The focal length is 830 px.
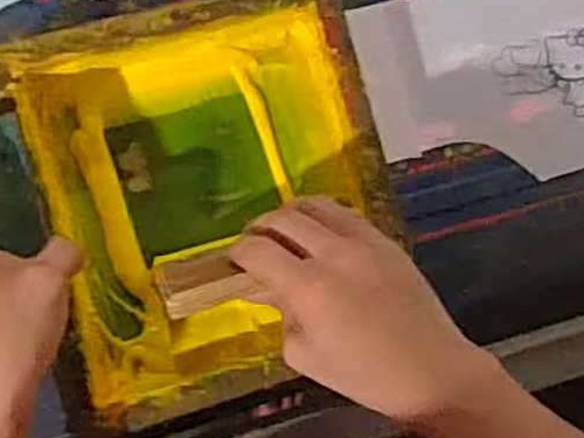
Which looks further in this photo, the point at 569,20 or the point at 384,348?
the point at 569,20

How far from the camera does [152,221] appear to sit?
55.0 centimetres

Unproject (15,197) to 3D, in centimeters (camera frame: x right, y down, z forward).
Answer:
(-15.8, -1.2, 47.6)

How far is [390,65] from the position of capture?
58.1cm

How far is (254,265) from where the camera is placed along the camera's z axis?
0.433 m

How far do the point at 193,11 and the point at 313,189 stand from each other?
0.140m

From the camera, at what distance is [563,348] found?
53.7 cm

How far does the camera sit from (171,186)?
55.4 cm

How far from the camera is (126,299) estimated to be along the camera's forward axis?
1.789 feet

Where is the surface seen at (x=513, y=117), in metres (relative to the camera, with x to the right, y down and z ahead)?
(0.156, -0.072, 0.588)

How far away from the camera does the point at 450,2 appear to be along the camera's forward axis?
59.3cm

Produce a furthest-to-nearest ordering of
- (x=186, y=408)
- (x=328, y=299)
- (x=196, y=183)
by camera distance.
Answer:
(x=196, y=183)
(x=186, y=408)
(x=328, y=299)

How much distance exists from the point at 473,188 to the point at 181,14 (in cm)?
22.9

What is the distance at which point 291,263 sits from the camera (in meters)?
0.422

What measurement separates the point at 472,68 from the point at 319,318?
260 mm

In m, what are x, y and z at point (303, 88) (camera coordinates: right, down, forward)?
(0.008, -0.089, 0.567)

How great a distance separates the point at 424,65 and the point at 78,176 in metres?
0.249

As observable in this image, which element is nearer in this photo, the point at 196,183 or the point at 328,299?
the point at 328,299

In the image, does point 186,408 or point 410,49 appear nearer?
point 186,408

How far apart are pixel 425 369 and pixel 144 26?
273 millimetres

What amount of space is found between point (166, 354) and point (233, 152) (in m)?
0.141

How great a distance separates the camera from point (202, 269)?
0.465m

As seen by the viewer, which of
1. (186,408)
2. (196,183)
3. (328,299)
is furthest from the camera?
(196,183)
